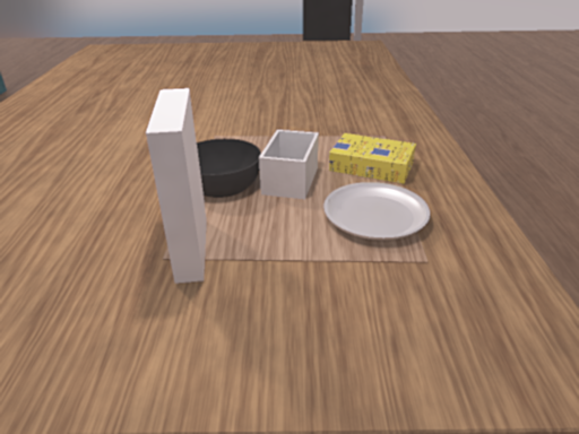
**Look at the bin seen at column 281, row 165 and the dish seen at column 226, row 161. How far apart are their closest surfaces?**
0.6 centimeters

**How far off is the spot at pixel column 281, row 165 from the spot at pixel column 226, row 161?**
14.4 centimeters

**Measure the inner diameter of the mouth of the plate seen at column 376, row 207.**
14.0 centimeters

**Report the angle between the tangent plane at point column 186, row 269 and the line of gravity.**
0°

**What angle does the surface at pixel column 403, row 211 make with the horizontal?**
1°

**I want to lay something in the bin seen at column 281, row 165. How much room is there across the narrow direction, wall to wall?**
6.3 centimeters

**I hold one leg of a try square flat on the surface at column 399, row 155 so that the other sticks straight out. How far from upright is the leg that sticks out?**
0°

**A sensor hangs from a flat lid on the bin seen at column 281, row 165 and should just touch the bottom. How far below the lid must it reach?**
6.1 centimeters

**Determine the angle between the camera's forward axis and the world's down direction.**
57°

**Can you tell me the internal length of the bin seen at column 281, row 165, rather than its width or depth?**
10.1 centimeters

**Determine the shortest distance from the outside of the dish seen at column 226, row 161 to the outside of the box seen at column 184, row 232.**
4.5 centimeters

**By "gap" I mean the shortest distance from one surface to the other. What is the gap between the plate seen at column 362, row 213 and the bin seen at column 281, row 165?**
3.9 centimeters

